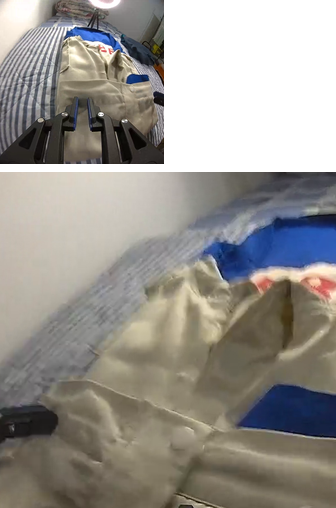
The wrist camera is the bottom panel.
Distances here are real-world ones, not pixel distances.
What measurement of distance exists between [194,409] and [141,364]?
3.19 inches

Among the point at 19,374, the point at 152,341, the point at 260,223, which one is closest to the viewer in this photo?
the point at 152,341

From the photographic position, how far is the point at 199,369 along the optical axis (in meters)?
0.286

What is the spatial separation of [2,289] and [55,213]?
0.165 m

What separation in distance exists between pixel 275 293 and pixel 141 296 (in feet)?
0.906

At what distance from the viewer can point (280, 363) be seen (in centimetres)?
24.6

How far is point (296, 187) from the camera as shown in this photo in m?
0.879

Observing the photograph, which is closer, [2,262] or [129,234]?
[2,262]

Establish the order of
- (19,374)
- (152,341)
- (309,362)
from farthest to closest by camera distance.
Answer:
(19,374) → (152,341) → (309,362)

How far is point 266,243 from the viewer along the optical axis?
19.04 inches

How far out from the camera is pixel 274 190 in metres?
0.908

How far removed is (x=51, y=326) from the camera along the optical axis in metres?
0.561

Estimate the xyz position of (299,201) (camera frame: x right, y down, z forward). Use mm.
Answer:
(283, -340, 729)

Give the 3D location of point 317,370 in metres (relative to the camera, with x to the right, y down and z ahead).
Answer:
(0.110, 0.020, 0.238)

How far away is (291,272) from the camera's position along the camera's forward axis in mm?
397

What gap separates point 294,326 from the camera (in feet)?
0.850

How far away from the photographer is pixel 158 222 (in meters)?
0.766

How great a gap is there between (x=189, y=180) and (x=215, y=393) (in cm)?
71.6

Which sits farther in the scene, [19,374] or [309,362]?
[19,374]

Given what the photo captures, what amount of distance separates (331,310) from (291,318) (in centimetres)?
3.7

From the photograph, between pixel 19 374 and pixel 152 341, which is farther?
pixel 19 374

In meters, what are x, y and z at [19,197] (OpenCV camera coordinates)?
(-0.259, -0.254, 0.522)

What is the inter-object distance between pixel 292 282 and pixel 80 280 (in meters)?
0.461
